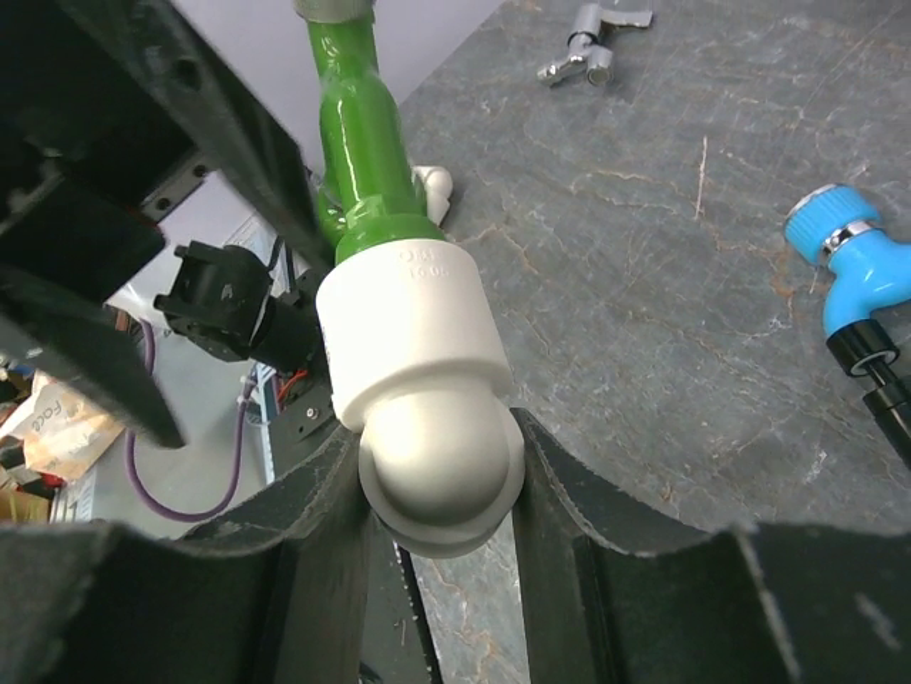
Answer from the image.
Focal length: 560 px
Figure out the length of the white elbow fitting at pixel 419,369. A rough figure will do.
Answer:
6 cm
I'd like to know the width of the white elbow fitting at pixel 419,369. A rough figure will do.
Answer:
3 cm
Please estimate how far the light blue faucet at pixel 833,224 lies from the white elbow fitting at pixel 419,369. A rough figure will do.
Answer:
27 cm
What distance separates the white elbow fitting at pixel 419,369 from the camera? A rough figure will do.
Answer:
10 cm
